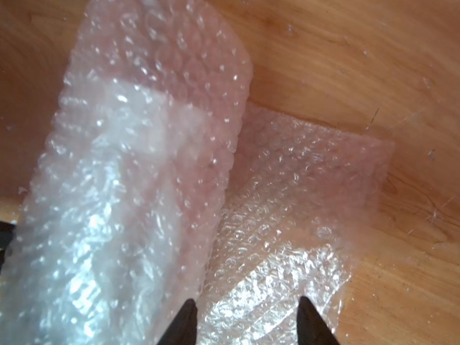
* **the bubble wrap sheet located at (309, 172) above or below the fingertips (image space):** Above
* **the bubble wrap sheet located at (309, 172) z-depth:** 6.9 inches
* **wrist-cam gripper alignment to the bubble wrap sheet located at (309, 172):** Right: 1.7 inches / up: 0.5 inches
